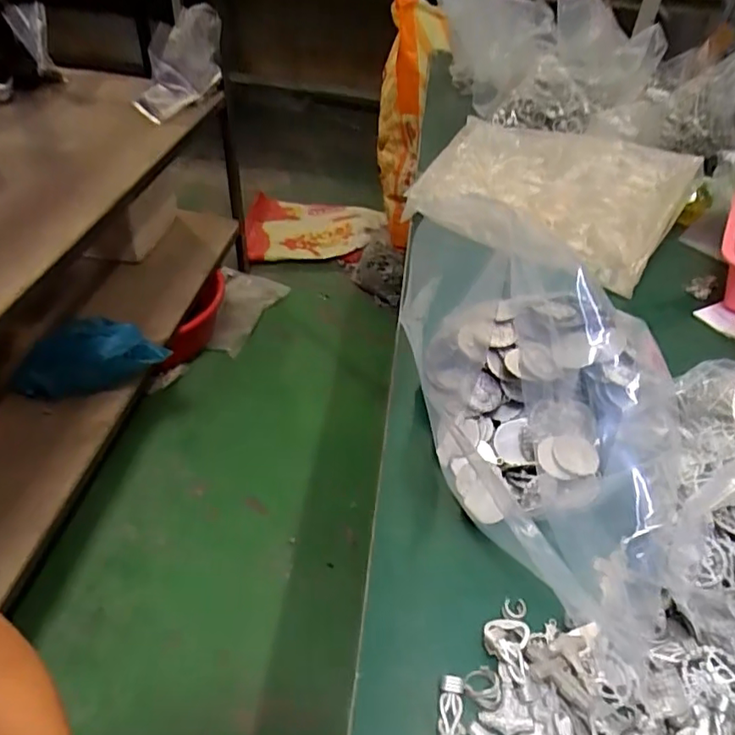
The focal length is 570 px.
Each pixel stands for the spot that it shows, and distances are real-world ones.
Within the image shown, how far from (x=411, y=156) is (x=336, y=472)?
84.2 cm

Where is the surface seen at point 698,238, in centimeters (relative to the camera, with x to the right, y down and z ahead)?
(46.9, -18.3, 81.1)

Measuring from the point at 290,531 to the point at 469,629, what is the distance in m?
0.878

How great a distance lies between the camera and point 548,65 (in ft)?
3.434

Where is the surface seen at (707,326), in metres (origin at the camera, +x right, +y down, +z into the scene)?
(0.406, -0.049, 0.683)

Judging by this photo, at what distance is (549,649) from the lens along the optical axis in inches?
14.92

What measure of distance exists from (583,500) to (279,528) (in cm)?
89.7

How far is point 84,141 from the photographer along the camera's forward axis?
117.8 cm

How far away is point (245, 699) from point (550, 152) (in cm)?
103.7

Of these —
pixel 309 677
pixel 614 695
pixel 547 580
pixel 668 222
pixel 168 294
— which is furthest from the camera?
pixel 168 294

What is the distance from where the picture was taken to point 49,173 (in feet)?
3.497

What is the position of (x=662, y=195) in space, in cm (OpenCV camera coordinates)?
(37.7, -22.0, 73.1)

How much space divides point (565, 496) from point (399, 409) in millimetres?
170

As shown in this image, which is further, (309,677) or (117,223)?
(117,223)

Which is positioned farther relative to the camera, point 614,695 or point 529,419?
point 529,419

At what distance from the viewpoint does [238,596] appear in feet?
3.729

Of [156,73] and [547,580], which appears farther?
[156,73]

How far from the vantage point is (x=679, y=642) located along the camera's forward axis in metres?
0.379

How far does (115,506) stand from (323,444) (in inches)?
19.33

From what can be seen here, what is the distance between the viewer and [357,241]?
72.67 inches

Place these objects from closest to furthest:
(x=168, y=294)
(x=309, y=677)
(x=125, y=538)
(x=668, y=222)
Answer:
(x=668, y=222) → (x=309, y=677) → (x=125, y=538) → (x=168, y=294)

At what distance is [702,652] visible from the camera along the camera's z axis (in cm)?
36.7

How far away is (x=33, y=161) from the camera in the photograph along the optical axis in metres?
1.089
